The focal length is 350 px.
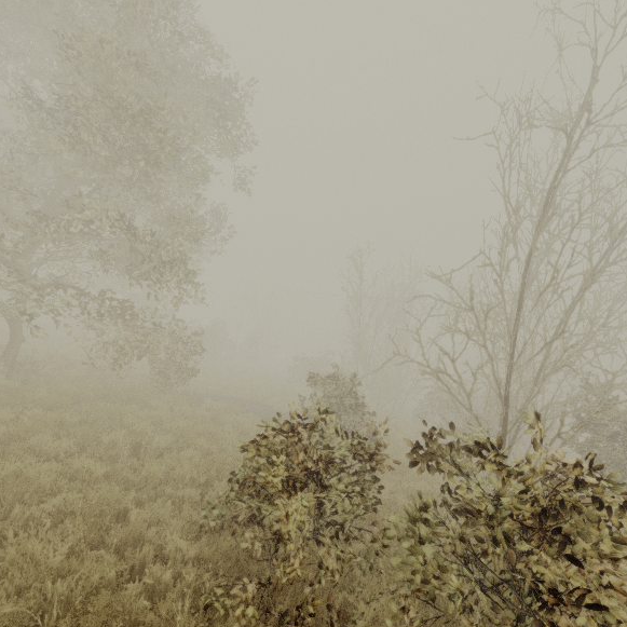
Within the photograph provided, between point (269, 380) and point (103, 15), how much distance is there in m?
21.6

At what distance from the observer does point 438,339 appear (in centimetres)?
2372

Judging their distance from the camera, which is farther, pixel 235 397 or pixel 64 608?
pixel 235 397

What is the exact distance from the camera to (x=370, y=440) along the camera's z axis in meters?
11.5

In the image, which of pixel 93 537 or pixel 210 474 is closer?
pixel 93 537

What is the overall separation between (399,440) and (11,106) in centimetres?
1631

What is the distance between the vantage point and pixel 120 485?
18.1 ft

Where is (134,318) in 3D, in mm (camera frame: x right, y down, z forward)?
(-5774, 213, 11349)

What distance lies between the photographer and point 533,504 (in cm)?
297

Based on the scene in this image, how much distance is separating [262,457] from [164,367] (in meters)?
10.2

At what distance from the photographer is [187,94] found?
11.4 metres

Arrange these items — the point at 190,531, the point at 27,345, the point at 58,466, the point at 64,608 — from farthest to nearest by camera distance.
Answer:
the point at 27,345 → the point at 58,466 → the point at 190,531 → the point at 64,608

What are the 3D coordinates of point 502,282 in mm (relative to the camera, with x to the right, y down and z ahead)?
(3286, -526, 5922)

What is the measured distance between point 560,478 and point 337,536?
2453mm

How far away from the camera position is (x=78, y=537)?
401 centimetres

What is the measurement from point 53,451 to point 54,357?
9495 mm

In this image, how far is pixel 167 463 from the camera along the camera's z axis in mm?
7008

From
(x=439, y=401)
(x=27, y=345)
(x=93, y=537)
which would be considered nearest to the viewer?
(x=93, y=537)

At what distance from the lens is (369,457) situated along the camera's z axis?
3785 mm

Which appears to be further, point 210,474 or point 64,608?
point 210,474

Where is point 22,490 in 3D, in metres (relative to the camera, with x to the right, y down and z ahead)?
(-4.00, 2.45, 4.78)

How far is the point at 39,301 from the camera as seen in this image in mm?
10688
